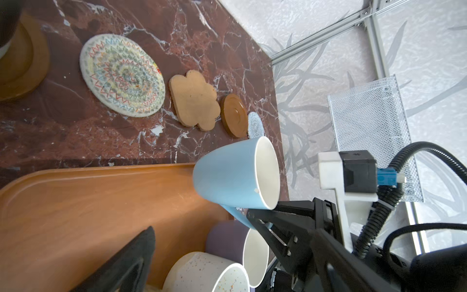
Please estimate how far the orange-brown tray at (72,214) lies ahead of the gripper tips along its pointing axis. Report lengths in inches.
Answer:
approximately 2.4 in
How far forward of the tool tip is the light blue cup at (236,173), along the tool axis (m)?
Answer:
approximately 0.087 m
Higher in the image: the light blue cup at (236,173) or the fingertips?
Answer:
the light blue cup at (236,173)
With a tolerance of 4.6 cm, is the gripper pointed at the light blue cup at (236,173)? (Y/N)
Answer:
Y
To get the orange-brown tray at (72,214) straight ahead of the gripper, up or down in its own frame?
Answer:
down
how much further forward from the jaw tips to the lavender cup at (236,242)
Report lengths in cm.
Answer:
approximately 10.5 cm
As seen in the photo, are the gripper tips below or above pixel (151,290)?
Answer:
above
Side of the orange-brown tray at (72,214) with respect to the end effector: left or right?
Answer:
left
